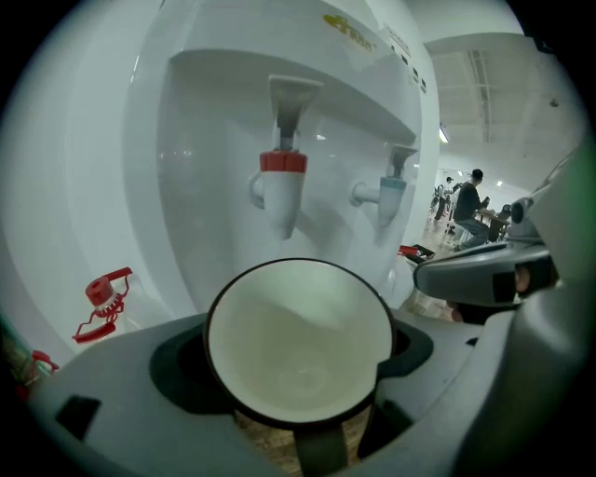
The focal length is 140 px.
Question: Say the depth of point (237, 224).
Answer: About 10.2 centimetres from the camera.

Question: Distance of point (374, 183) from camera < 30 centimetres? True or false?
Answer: True.

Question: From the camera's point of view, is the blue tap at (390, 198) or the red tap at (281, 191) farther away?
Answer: That would be the blue tap.

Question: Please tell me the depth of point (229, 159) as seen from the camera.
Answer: Estimated at 8.0 centimetres.

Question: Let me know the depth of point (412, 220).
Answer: I'd say 80.4 centimetres.

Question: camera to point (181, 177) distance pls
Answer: It's about 7.0 centimetres away.

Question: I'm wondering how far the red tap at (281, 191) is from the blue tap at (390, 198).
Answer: Straight line: 10.5 centimetres.

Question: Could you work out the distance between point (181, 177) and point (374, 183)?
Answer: 18.4 centimetres

